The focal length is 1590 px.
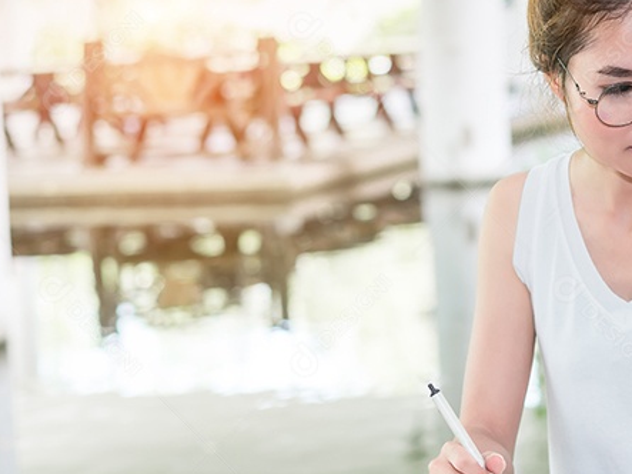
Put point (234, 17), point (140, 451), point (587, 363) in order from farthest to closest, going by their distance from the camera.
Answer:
point (234, 17) > point (140, 451) > point (587, 363)

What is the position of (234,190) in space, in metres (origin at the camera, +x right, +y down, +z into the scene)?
(-0.55, -0.32, 11.03)

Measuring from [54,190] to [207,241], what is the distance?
2.50m

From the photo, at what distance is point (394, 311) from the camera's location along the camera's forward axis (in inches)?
271

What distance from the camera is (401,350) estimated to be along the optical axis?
6.07 metres

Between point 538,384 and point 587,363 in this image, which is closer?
point 587,363

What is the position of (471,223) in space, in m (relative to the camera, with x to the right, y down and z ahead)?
(0.92, -0.08, 9.41)

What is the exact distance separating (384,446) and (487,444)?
2.72 meters

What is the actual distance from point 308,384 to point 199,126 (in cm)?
955

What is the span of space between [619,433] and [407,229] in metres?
7.38

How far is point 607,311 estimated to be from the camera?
2.02m

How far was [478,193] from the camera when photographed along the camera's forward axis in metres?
10.7

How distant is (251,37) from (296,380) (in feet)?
51.7

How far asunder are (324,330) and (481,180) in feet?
15.1

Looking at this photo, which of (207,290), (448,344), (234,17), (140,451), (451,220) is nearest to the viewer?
(140,451)

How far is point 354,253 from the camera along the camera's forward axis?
336 inches

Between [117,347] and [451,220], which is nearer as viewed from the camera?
[117,347]

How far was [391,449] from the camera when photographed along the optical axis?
4644 mm

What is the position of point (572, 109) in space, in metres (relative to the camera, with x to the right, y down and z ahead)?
(0.32, -0.16, 1.98)

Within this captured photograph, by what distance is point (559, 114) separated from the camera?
2.31 metres

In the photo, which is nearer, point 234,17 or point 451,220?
point 451,220

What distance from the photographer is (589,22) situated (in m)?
1.91

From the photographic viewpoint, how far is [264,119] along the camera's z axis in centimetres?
1170
